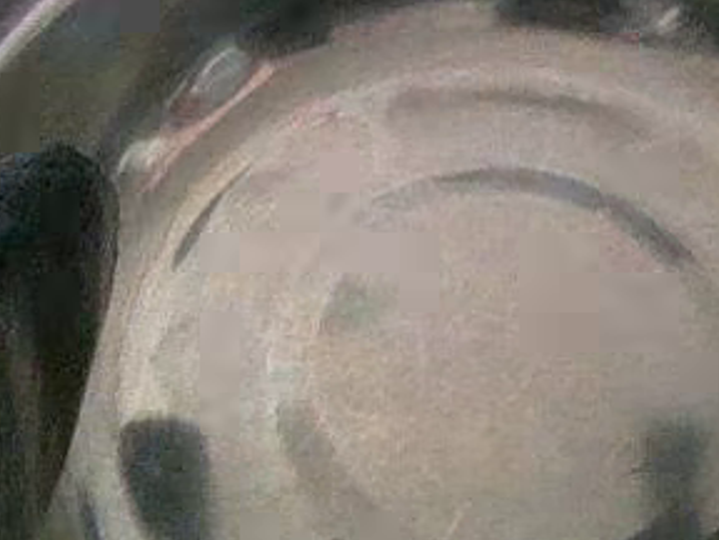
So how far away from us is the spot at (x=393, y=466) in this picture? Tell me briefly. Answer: In this image, the depth of the spot at (x=393, y=466) is roughly 4.9 in.
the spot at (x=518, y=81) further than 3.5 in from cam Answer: Yes.
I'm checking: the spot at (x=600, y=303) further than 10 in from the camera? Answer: No.
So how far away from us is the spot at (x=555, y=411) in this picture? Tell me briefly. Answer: The spot at (x=555, y=411) is at a depth of 5.0 in.
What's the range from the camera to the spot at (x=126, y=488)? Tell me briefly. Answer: From the lens, the spot at (x=126, y=488) is about 4.9 in away.
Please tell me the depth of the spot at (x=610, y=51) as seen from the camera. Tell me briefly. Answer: In camera coordinates, the spot at (x=610, y=51) has a depth of 6.1 in.
